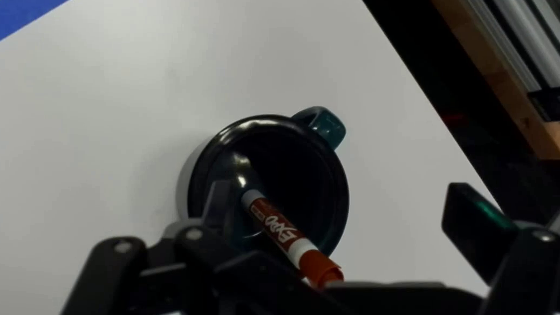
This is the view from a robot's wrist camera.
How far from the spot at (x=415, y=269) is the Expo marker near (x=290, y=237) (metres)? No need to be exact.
Approximately 0.20 m.
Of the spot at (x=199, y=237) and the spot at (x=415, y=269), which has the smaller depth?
The spot at (x=199, y=237).
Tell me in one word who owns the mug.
Unknown
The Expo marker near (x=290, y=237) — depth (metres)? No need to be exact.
Approximately 0.24 m.
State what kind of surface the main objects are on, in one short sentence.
They are on a plain, flat, white or light grey surface.
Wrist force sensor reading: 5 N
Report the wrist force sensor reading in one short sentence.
The wrist force sensor reads 5 N.
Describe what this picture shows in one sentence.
A red and white Expo marker rests in a dark mug on a pale surface, with the black fingers of a gripper at the bottom of the view.
